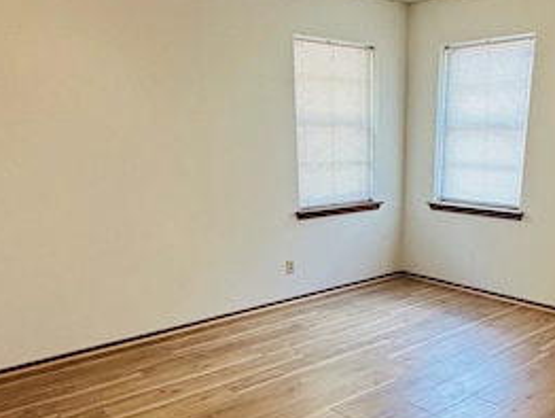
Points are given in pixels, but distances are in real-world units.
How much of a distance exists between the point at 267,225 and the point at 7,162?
1.70 meters

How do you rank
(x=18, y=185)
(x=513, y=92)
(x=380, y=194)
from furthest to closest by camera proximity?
(x=380, y=194)
(x=513, y=92)
(x=18, y=185)

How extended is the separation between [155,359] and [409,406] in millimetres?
1623

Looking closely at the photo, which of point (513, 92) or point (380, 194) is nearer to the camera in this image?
point (513, 92)

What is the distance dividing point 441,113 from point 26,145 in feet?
10.0

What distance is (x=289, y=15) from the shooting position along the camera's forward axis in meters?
4.19

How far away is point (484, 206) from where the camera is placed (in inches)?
172

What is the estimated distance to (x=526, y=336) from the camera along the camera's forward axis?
344 cm

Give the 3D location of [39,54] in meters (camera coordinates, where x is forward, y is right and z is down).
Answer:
(3.33, -1.21, -0.76)

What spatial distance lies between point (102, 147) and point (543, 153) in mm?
2951

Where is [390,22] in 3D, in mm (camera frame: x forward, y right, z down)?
(4752, 968, -1467)

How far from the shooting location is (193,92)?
12.6 feet

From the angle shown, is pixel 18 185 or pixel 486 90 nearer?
pixel 18 185

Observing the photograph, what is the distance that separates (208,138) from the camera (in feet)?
12.9

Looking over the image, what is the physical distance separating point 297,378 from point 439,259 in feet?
7.49

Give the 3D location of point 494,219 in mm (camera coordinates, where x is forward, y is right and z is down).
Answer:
(4282, 1763, 93)

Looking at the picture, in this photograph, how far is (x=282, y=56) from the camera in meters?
4.18

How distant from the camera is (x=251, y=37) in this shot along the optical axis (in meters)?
4.04

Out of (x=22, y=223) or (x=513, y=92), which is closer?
(x=22, y=223)

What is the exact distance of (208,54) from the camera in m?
3.88

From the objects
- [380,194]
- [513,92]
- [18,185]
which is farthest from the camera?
[380,194]

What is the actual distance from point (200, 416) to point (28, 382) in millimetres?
1116

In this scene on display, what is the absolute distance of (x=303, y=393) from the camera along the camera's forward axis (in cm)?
283
